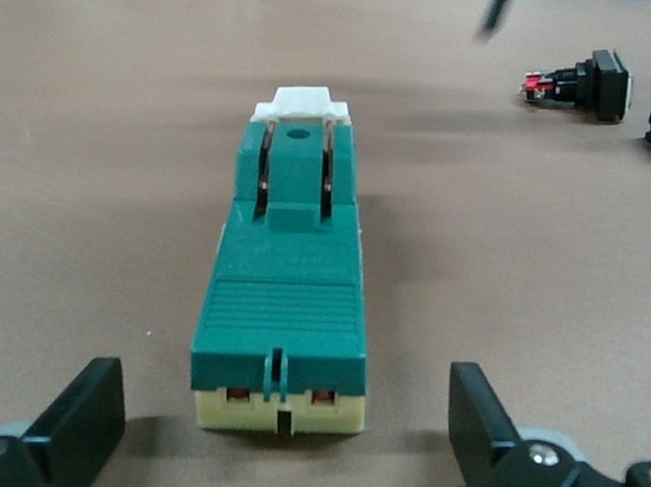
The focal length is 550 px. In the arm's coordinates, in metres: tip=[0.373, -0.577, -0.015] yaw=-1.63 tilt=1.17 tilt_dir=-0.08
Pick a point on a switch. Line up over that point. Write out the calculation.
Switch: pixel (282, 278)
Spot straight below the gripper: (287, 392)
Error right in the image ≈ -0.002 m
Error up in the image ≈ 0.009 m
Image right, in the arm's axes = (cos(yaw), sin(yaw)) = (cos(-1.63), sin(-1.63)) = (-0.059, -0.998)
Image up, in the arm's axes = (-sin(yaw), cos(yaw)) = (0.998, -0.059)
Move = error right · image right + error up · image up = -0.002 · (-0.059, -0.998) + 0.009 · (0.998, -0.059) = (0.009, 0.001) m
Target = tip + move = (0.373, -0.577) + (0.009, 0.001) = (0.382, -0.576) m
Distance to move = √(0.009² + 0.001²) = 0.009 m
Already lined up (within 0.02 m)? 0.009 < 0.02, so yes
